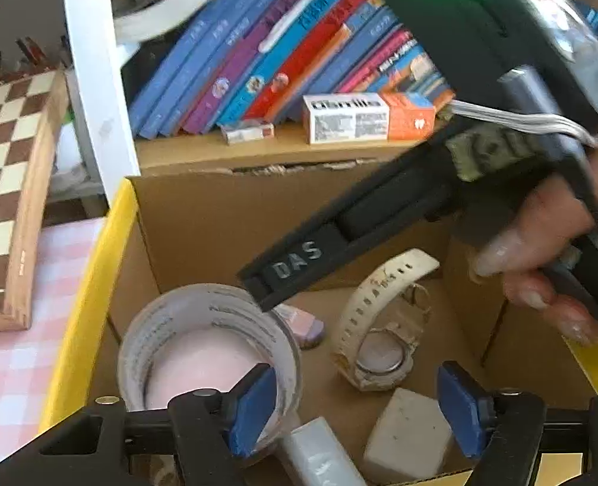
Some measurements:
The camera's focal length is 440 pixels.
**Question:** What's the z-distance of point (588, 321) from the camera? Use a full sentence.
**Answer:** From where the picture was taken, point (588, 321) is about 13.0 cm away.

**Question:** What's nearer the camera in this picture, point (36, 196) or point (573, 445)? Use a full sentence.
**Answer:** Of point (36, 196) and point (573, 445), the camera is closer to point (573, 445).

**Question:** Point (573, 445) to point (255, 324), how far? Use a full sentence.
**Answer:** The Euclidean distance from point (573, 445) to point (255, 324) measures 15.9 cm.

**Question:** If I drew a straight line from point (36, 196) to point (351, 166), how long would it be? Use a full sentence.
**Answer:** The Euclidean distance from point (36, 196) to point (351, 166) measures 29.4 cm.

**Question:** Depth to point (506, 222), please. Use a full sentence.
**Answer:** The distance between the lens and point (506, 222) is 14.4 cm.

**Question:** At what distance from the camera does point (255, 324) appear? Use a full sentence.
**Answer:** From the lens, point (255, 324) is about 21.3 cm away.

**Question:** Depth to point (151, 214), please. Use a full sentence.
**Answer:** The range from the camera to point (151, 214) is 29.5 cm.

